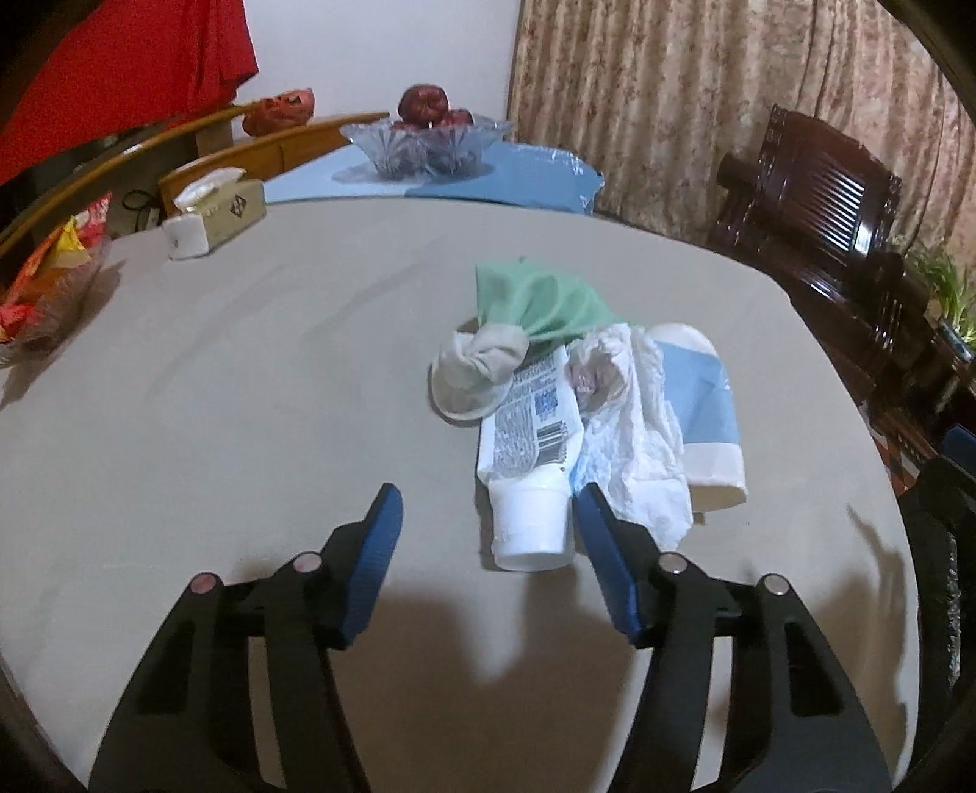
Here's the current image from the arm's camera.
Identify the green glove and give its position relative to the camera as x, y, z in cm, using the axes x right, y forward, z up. (2.0, 16.2, 4.5)
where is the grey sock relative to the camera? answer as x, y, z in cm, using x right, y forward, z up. (-0.5, 15.2, 1.4)
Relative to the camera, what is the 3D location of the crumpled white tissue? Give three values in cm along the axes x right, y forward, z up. (5.4, 13.5, -0.7)
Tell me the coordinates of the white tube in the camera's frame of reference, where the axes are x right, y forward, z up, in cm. (1.4, 14.5, -2.0)
